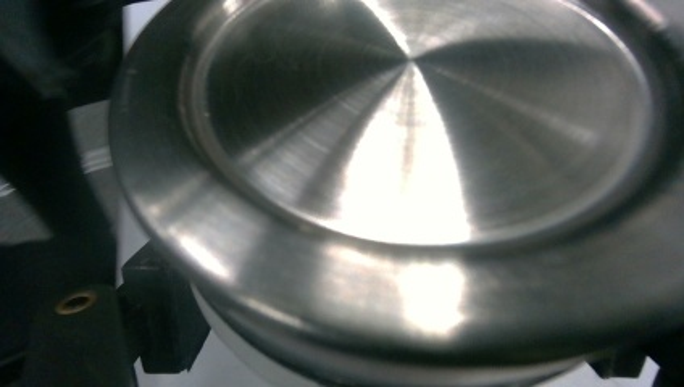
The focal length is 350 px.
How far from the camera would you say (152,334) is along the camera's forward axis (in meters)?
0.08

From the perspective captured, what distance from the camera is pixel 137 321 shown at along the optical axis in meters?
0.08

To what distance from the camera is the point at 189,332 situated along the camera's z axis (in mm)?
84

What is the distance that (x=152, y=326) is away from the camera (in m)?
0.08

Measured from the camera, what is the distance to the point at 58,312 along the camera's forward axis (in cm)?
6.9

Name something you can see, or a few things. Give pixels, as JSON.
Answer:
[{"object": "lid", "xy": [404, 178]}]

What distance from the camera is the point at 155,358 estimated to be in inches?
3.16
